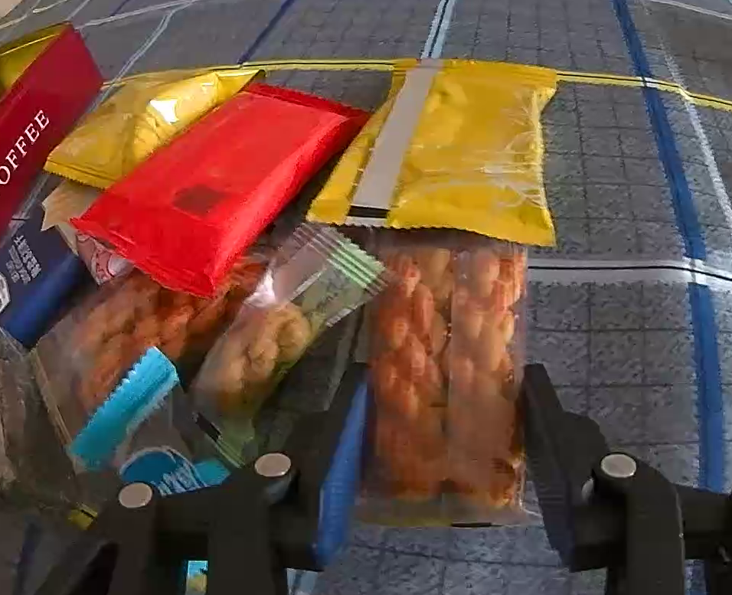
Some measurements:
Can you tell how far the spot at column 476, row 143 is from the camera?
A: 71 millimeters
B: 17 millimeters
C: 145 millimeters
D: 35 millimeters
C
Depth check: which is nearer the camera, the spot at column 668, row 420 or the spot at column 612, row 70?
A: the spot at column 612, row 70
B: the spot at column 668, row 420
B
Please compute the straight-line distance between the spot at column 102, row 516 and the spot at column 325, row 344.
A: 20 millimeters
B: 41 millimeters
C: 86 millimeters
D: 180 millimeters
C
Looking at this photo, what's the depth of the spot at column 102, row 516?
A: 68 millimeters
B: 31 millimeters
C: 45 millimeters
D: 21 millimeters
A
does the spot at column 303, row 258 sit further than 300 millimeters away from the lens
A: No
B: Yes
A
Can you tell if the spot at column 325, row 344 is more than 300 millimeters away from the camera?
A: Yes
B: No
B
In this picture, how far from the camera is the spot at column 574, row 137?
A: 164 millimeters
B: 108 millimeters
A
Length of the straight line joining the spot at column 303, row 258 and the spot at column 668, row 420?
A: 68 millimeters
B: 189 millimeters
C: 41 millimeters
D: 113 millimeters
D
